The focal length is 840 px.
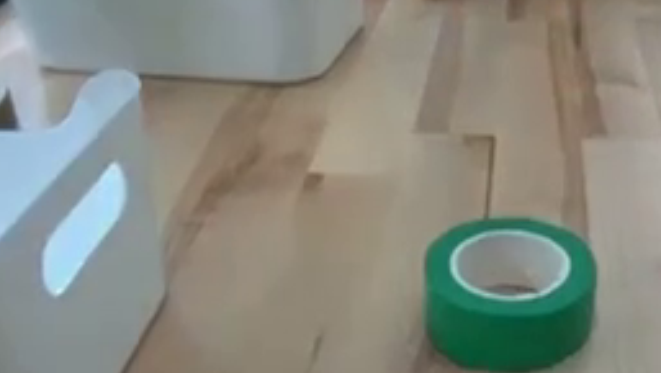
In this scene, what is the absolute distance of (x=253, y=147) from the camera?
440 mm

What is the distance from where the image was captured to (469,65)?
519 millimetres

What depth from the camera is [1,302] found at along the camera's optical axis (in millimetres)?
223

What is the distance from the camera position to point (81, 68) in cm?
54.5

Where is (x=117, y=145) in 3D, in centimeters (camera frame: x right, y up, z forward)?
(-6.4, 1.2, 28.2)

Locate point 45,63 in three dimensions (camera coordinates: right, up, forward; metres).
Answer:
(-0.163, 0.070, 0.551)

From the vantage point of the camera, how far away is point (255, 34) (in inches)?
19.47

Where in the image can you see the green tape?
(510,291)

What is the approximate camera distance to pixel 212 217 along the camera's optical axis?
384 mm

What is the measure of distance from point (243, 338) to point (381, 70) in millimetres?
254

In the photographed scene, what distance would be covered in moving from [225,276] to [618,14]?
381 millimetres

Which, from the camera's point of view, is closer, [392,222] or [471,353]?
[471,353]

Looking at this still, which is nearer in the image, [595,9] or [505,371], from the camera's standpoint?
[505,371]

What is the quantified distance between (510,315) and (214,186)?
18.4 cm

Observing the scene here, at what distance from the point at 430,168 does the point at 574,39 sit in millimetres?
199

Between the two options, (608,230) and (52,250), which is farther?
(608,230)

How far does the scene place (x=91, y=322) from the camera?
0.270 m

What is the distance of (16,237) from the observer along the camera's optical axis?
8.95 inches
